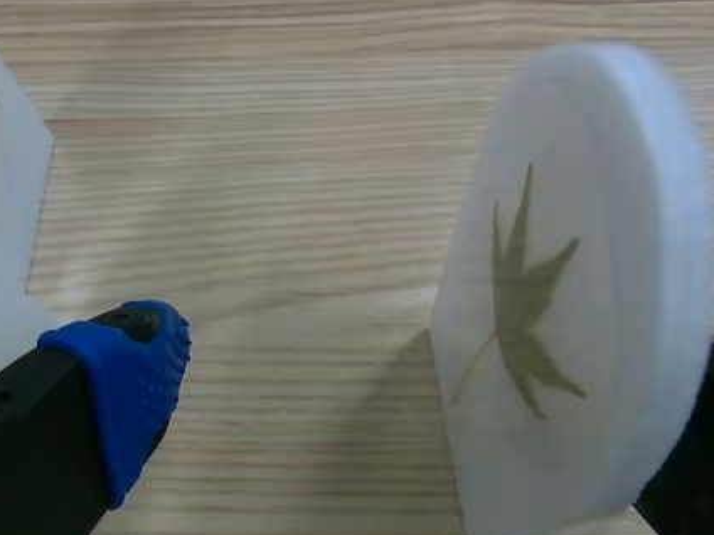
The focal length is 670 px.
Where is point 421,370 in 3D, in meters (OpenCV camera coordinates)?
(0.014, 0.023, 0.149)

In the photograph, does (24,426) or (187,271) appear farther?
(187,271)

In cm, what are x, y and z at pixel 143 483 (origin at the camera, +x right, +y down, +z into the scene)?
(-4.6, 4.6, 13.7)

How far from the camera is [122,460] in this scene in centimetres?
10.8

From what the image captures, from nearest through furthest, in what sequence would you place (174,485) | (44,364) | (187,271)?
(44,364) → (174,485) → (187,271)

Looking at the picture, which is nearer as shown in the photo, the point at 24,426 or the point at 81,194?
the point at 24,426

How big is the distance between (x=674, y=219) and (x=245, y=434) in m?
0.10

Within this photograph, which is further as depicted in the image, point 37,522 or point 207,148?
point 207,148

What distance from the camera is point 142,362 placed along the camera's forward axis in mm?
109

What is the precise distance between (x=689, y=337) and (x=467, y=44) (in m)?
0.14

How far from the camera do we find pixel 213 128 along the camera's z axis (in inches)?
7.10

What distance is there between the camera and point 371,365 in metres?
0.15

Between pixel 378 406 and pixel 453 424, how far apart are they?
1.8 cm

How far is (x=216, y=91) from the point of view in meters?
0.19

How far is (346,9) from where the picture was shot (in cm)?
20.0

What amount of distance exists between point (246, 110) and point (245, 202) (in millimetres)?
30

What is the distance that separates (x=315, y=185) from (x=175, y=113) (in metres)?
0.05

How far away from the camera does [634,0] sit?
0.20m

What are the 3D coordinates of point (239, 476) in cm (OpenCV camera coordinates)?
(-2.5, 4.5, 13.8)

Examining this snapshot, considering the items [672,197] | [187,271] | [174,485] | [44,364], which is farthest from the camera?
[187,271]

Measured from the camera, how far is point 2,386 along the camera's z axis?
0.286 ft

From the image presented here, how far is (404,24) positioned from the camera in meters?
0.20
